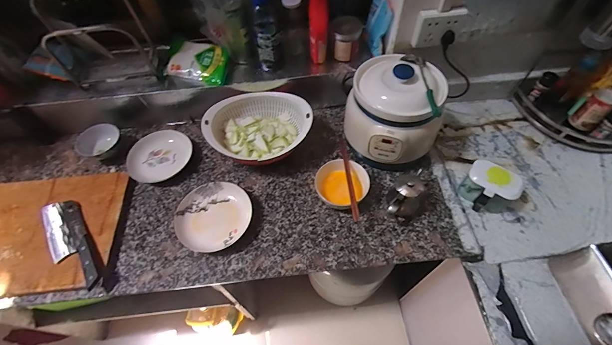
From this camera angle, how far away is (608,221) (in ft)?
2.411

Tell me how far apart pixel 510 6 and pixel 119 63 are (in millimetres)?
1005

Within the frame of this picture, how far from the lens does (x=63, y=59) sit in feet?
2.580

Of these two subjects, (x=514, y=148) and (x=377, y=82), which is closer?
(x=377, y=82)

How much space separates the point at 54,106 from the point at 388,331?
133.9 centimetres

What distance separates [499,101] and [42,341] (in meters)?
1.887

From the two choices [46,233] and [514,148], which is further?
[514,148]

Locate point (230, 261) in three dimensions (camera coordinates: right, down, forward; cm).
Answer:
(-16.9, 19.9, 69.3)

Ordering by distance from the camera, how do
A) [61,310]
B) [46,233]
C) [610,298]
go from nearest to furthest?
[610,298] < [46,233] < [61,310]

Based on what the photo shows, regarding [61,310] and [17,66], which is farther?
[61,310]

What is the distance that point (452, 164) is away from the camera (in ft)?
2.748

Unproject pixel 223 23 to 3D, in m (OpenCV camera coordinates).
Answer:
(-0.203, -0.367, 0.762)

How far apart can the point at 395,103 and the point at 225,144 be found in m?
0.435

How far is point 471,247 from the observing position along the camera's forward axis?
2.271ft

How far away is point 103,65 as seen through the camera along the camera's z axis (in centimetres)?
84.5

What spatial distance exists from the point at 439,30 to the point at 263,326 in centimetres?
122.8

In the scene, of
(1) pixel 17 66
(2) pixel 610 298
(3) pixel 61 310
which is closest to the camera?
(2) pixel 610 298

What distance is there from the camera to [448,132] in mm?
889

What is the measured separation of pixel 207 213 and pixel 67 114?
19.21 inches

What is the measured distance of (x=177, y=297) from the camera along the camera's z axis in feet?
3.291

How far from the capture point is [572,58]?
33.22 inches

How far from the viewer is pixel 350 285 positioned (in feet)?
3.214

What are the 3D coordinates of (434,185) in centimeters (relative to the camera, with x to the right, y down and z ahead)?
(32.6, 3.2, 78.7)
